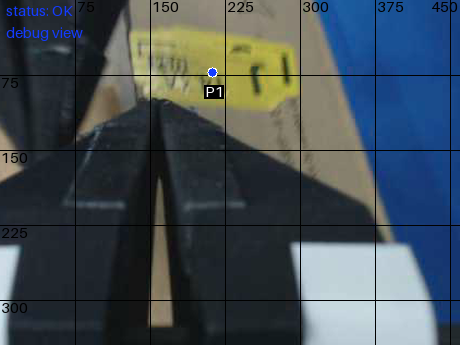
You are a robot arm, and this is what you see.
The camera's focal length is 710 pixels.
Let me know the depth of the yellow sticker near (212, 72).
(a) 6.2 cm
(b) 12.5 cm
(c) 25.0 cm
(c)
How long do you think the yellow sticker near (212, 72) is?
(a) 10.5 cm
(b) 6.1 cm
(b)
